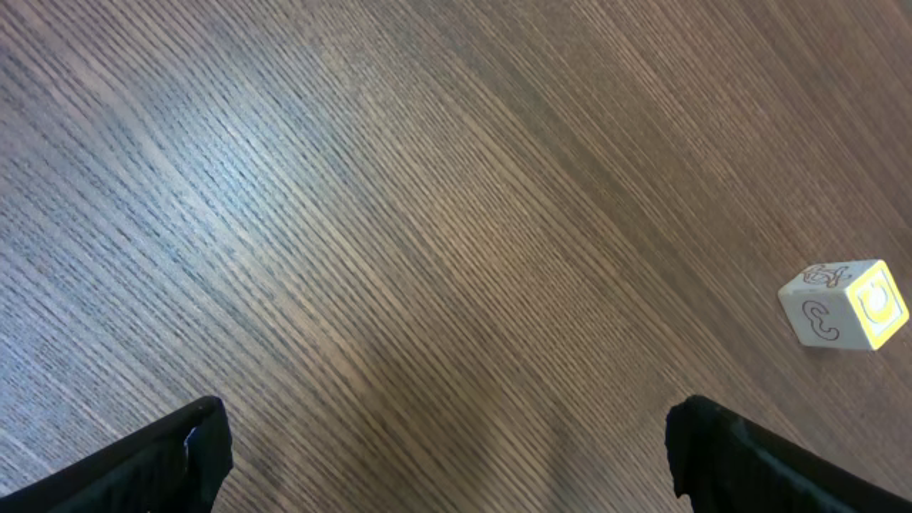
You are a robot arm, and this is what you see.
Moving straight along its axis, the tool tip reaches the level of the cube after 0.095 m.
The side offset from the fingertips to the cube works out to 0.167 m right.
